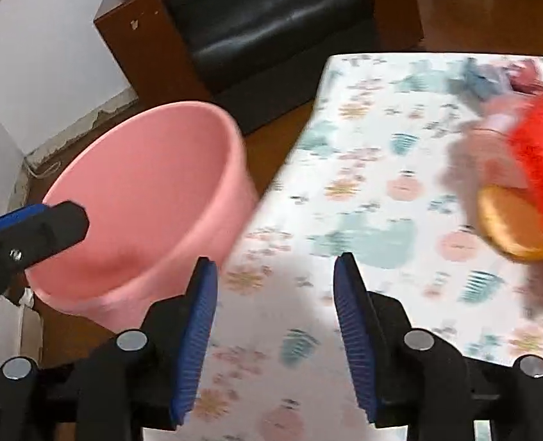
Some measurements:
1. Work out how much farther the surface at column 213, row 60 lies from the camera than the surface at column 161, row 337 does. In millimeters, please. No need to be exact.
882 millimeters
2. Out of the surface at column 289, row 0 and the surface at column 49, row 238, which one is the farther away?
The surface at column 289, row 0
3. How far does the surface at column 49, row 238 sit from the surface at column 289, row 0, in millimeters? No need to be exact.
1039 millimeters
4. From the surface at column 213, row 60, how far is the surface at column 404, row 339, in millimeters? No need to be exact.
1005 millimeters
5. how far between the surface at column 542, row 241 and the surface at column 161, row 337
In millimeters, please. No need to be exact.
199 millimeters
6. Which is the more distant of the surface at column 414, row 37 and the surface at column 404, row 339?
The surface at column 414, row 37
